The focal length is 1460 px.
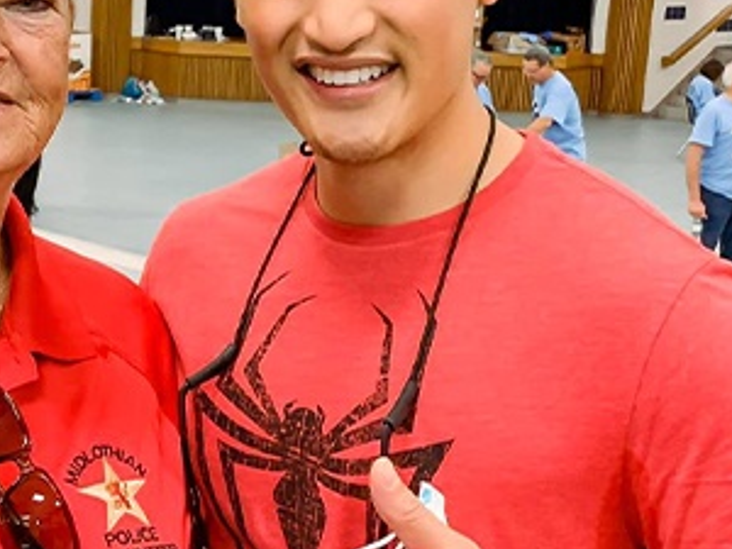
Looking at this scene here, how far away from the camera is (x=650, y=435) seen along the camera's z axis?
1.28 metres

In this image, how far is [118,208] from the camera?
403 inches

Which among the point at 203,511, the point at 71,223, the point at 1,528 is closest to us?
the point at 1,528

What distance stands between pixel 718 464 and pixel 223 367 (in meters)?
0.47

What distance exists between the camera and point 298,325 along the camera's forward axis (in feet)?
4.69

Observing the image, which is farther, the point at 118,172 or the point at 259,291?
the point at 118,172

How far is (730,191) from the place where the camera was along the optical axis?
27.7 ft

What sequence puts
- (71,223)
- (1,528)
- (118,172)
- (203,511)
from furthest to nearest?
(118,172)
(71,223)
(203,511)
(1,528)

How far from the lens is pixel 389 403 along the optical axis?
1.36m

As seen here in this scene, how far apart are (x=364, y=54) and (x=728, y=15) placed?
19550 mm

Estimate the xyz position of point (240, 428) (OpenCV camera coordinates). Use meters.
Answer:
(-0.12, 0.15, 1.42)

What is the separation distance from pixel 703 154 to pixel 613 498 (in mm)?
7428

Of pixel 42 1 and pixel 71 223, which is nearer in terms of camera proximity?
pixel 42 1

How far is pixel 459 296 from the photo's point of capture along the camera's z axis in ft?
4.49

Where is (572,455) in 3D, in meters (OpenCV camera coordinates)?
(0.18, 0.16, 1.30)

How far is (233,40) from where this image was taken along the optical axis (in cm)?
1916

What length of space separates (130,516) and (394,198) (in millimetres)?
393

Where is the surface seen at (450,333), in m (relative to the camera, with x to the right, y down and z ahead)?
(0.07, 0.05, 1.35)

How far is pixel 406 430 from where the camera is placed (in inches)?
52.6

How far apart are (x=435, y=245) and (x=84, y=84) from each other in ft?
54.2

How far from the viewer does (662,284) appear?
51.8 inches

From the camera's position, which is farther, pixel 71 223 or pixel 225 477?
pixel 71 223

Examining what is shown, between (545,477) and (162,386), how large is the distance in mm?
409
